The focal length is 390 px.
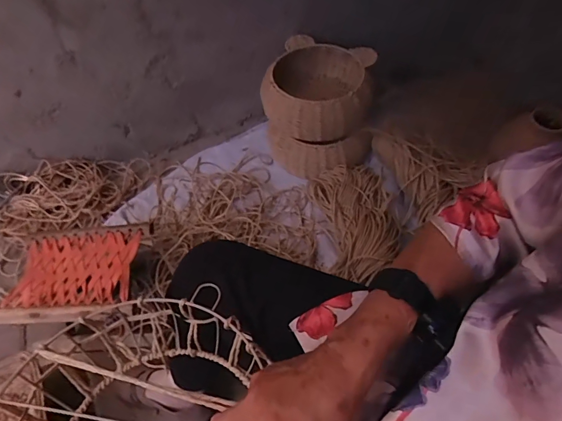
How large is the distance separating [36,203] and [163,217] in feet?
1.312

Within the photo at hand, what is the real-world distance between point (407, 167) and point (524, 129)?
1.106ft

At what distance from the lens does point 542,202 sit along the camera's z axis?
300 millimetres

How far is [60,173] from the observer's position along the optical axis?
1169 mm

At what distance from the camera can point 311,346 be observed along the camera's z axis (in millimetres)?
401

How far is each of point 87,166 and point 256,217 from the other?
0.572m

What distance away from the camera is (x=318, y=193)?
3.587 ft

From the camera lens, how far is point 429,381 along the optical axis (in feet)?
0.898

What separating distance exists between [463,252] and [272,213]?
81.9 centimetres

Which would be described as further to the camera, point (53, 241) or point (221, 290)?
point (53, 241)

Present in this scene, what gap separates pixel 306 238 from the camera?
1.061m

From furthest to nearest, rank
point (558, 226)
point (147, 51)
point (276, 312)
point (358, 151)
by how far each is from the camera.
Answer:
1. point (358, 151)
2. point (147, 51)
3. point (276, 312)
4. point (558, 226)

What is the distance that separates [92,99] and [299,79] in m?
0.650

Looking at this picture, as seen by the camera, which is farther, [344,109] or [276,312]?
[344,109]

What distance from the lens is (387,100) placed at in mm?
1201

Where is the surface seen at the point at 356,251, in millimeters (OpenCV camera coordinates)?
(181, 99, 927)

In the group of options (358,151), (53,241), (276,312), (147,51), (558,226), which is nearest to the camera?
(558,226)

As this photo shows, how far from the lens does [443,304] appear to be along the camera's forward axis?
1.069ft

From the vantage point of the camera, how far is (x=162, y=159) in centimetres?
131.6

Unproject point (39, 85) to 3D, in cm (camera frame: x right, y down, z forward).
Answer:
(-62.9, -32.5, 101.3)

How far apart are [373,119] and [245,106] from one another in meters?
0.460

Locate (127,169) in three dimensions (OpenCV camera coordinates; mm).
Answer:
(-502, -134, 1273)
